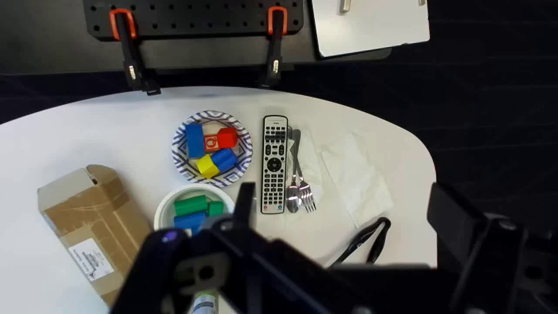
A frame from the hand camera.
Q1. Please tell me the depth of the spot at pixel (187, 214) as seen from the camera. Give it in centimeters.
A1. About 62.8 cm

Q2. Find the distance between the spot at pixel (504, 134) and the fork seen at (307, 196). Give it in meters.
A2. About 1.545 m

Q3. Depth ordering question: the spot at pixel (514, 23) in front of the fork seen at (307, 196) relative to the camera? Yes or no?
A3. No

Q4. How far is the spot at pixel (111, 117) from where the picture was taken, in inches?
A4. About 23.8 in

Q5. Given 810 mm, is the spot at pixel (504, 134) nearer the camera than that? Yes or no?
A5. No

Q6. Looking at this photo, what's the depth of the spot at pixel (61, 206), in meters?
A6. About 0.538 m

